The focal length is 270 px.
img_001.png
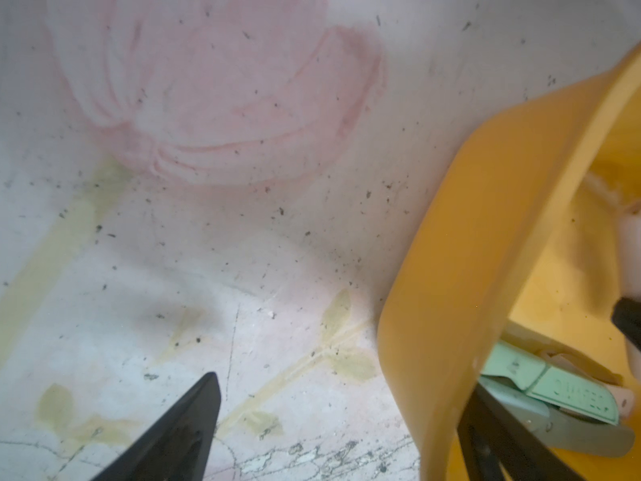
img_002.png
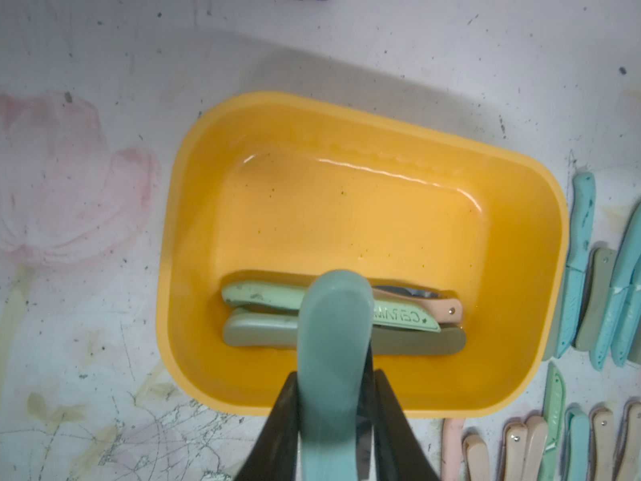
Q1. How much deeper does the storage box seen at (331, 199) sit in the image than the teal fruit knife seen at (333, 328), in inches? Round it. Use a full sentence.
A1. Measured from the camera, the storage box seen at (331, 199) sits behind the teal fruit knife seen at (333, 328) by 5 inches.

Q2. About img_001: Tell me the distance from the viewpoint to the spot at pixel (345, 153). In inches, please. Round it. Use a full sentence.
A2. The camera's distance to the spot at pixel (345, 153) comes out to 4 inches.

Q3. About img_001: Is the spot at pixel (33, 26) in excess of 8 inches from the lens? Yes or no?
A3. No

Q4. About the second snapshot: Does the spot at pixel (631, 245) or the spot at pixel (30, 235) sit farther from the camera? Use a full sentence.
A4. Looking at the spot at pixel (631, 245) and the spot at pixel (30, 235), the one further back is the spot at pixel (631, 245).

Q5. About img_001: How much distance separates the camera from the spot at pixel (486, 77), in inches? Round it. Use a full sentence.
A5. The distance between the lens and the spot at pixel (486, 77) is 5 inches.

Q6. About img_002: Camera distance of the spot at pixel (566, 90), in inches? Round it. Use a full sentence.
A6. From where the picture was taken, the spot at pixel (566, 90) is about 9 inches away.

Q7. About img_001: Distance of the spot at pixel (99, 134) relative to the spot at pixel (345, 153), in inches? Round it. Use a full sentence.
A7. The spot at pixel (345, 153) and the spot at pixel (99, 134) sit about 3 inches from each other.

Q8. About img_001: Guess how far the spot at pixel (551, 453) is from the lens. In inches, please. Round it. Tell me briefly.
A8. The depth of the spot at pixel (551, 453) is 2 inches.

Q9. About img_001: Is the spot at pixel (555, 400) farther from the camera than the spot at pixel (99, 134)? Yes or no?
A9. Yes

